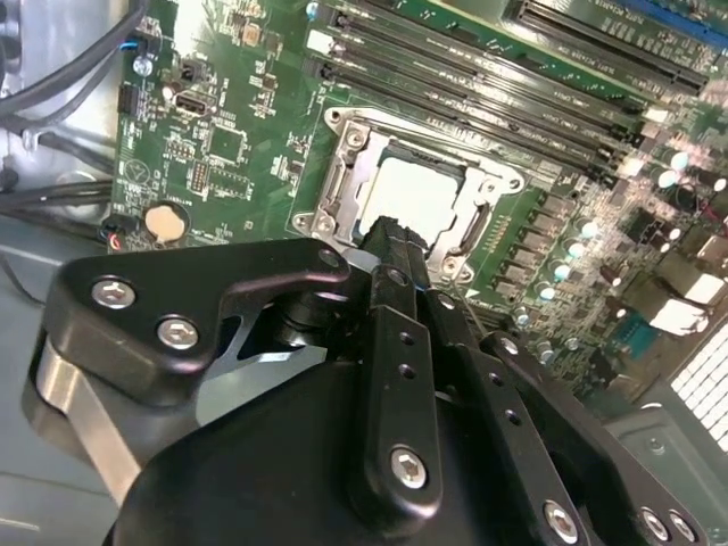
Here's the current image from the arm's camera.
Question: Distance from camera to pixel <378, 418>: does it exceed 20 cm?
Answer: nope

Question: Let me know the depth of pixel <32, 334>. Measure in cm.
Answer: approx. 19.9 cm

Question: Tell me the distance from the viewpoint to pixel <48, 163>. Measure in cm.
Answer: approx. 23.8 cm

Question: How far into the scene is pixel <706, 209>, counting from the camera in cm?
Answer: approx. 20.8 cm

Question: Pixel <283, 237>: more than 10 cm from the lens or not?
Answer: yep

